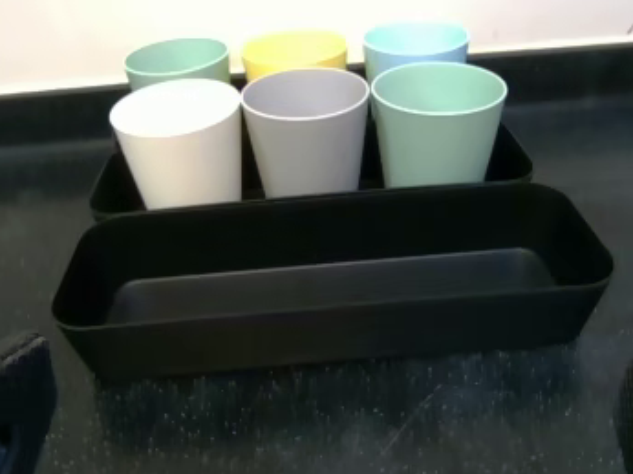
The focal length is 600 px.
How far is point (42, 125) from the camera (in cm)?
48.5
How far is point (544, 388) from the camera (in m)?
0.267
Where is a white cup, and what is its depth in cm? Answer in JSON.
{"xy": [189, 167], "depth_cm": 32.9}
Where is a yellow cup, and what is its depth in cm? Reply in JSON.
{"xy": [277, 52], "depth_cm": 40.9}
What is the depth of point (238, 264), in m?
0.343
